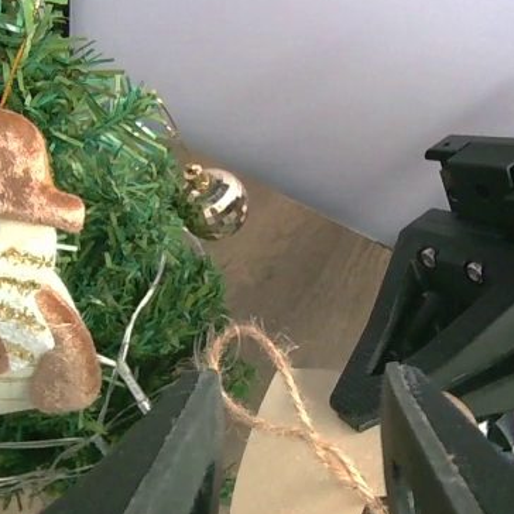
Give the straight-line distance between the gold bauble and the tool tip.
207 mm
